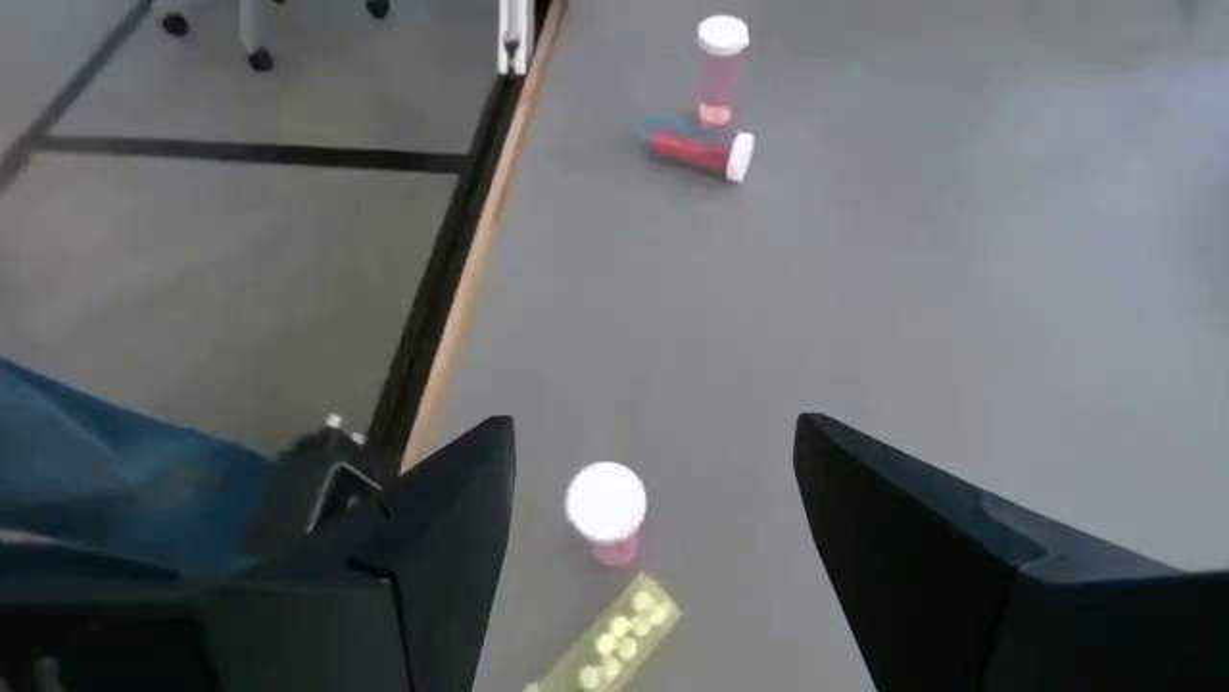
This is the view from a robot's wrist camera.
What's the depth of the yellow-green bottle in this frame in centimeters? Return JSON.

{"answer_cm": 23.1}

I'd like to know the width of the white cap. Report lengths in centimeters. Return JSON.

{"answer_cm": 2.7}

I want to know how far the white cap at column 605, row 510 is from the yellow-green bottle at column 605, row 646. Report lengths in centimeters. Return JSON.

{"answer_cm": 6.5}

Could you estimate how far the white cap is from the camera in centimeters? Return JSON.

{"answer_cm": 20.4}

